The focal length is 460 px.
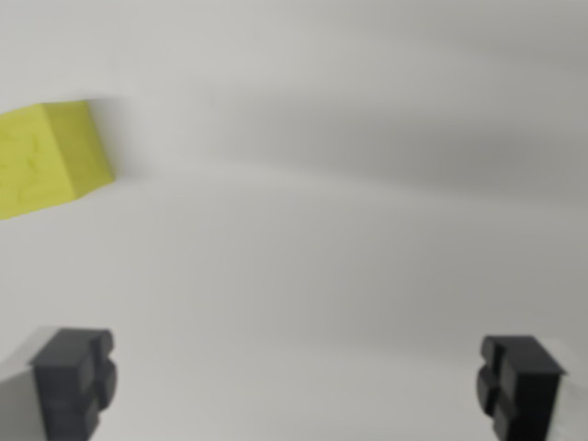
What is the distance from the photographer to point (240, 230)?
31.3cm

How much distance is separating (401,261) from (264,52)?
16.2cm

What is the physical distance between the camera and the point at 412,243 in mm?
314

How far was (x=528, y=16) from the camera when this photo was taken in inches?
10.87

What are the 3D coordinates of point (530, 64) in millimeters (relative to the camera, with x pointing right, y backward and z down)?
(139, -283, -95)

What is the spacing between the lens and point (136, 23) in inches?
10.99

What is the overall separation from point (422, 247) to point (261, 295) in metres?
0.115

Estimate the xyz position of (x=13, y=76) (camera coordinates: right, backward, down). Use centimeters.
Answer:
(-17.7, -28.8, -8.9)

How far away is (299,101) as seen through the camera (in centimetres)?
29.0

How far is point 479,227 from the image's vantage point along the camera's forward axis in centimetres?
31.1

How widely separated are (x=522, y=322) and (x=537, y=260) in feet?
0.154

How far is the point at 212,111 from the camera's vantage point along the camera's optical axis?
0.292 m

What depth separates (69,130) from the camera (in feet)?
0.868

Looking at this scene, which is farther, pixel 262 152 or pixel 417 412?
pixel 417 412

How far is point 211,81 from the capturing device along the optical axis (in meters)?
0.288

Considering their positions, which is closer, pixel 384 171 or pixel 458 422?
pixel 384 171

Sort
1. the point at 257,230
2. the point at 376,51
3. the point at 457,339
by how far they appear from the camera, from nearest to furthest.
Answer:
the point at 376,51 → the point at 257,230 → the point at 457,339

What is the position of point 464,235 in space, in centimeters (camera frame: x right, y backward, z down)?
(10.9, -31.2, 0.9)

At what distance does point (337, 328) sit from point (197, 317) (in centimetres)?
9.9

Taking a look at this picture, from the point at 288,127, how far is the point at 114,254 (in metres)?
0.147

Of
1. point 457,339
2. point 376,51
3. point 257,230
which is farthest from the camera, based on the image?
point 457,339

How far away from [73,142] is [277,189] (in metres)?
0.123

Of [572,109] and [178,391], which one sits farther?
[178,391]
